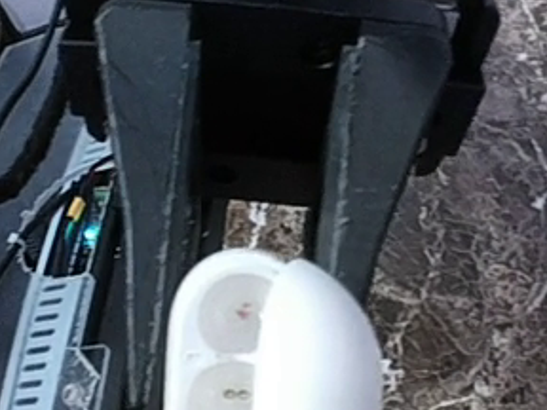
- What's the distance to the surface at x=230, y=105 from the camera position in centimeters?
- 14.9cm or so.
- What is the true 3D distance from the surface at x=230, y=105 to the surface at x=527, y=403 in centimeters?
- ~18.5cm
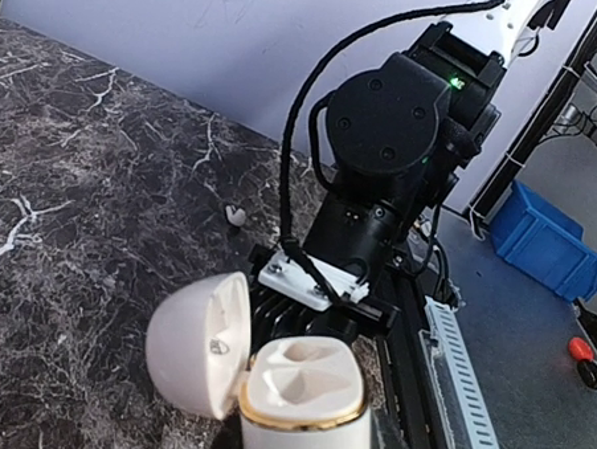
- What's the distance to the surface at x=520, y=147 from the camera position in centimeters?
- 77.7cm or so.
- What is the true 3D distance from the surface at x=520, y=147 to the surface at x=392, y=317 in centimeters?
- ~65.4cm
